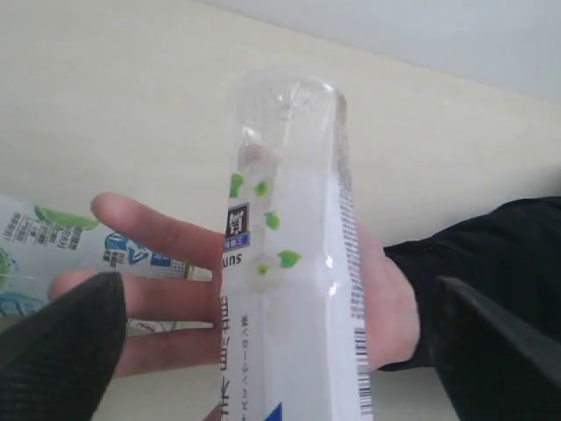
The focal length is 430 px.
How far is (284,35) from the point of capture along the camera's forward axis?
0.498 meters

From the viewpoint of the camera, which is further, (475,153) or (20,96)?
(475,153)

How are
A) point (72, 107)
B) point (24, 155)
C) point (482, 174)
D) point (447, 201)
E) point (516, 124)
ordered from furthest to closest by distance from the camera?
point (516, 124) > point (482, 174) > point (447, 201) > point (72, 107) > point (24, 155)

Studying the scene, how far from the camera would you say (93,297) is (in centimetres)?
10.0

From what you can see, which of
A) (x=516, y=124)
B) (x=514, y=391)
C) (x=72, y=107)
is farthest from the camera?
(x=516, y=124)

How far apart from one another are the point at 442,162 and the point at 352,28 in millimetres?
190

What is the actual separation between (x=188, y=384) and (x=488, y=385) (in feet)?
0.779

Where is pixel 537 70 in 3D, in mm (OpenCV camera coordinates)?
(357, -166, 602)

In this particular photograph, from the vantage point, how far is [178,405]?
0.279 m

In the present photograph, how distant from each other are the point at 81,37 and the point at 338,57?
28.0 centimetres

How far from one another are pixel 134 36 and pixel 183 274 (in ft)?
0.859

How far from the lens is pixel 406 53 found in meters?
0.559

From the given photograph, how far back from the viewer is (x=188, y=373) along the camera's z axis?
0.290m

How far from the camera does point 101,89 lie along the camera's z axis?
0.368 m

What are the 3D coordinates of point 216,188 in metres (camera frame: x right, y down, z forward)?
(-0.053, -0.002, 0.365)

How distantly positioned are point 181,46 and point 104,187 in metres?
0.175

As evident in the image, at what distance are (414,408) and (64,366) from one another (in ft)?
1.051

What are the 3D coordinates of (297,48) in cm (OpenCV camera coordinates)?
(2.1, -16.3, 49.6)

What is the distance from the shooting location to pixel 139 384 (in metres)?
0.276

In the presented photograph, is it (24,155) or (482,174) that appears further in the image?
(482,174)

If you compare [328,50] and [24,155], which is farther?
[328,50]

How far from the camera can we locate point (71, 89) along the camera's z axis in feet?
1.172

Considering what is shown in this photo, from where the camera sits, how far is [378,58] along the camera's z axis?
0.550 m
